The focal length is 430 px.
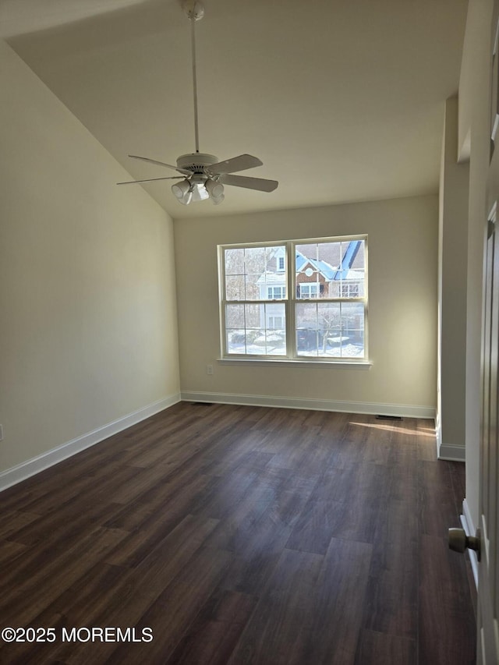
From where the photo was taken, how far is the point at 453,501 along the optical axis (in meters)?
2.90

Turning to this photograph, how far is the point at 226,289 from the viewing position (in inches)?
224

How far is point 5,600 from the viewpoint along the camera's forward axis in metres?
2.06

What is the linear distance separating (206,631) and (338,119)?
12.2 feet

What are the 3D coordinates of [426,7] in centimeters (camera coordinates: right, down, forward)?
(109, -200, 266)

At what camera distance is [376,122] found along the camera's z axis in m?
3.68

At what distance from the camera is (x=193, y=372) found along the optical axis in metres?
5.84

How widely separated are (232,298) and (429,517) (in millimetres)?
3616

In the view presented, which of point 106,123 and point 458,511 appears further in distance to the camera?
point 106,123

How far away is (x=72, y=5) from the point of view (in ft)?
9.12

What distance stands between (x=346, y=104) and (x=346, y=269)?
195 cm

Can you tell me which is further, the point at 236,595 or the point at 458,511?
the point at 458,511

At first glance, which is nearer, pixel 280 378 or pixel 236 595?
pixel 236 595

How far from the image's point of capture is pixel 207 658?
171 centimetres

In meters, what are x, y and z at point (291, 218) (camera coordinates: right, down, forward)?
(0.51, -1.37, 5.19)

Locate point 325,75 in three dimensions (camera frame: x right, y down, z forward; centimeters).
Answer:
(57, -193, 324)

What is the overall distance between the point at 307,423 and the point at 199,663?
10.4ft

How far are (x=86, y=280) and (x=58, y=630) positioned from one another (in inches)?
117

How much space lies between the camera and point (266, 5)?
9.07 feet

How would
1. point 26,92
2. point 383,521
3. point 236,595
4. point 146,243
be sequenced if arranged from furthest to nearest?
point 146,243, point 26,92, point 383,521, point 236,595

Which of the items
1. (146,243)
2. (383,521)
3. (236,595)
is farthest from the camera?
(146,243)

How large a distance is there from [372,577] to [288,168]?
3670 mm

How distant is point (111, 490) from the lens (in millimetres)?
3221
